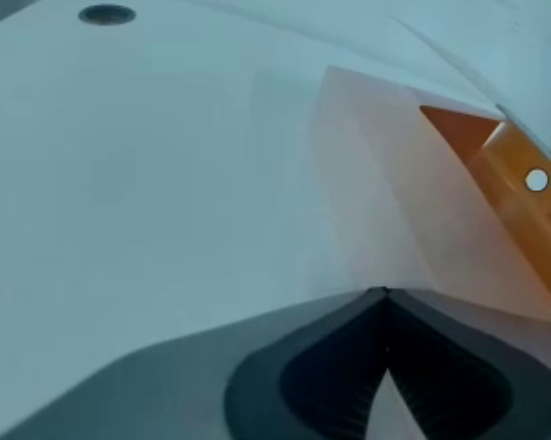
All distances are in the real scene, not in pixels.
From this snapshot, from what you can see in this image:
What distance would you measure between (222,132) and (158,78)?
90 mm

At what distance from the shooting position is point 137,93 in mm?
230

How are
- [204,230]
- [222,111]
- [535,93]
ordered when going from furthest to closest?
[535,93]
[222,111]
[204,230]

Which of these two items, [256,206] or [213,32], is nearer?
[256,206]

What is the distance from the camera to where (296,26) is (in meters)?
0.393

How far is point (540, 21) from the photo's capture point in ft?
0.980

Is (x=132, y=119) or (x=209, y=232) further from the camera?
(x=132, y=119)

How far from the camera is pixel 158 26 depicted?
0.300 m

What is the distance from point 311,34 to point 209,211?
0.373 meters

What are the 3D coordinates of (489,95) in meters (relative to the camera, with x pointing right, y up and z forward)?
(0.469, 0.275, 0.457)

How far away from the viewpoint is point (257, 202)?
0.209 metres

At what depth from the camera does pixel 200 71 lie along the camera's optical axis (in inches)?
10.64

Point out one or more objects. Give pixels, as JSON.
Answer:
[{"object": "pale cover", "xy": [379, 185]}, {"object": "white snap button", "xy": [535, 182]}]

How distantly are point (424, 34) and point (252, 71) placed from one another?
33.9cm

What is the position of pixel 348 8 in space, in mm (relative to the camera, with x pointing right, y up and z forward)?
(94, 339, 360)

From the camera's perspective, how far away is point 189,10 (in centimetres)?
35.1

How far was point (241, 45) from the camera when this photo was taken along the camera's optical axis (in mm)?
325

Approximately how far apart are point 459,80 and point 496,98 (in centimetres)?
13.5
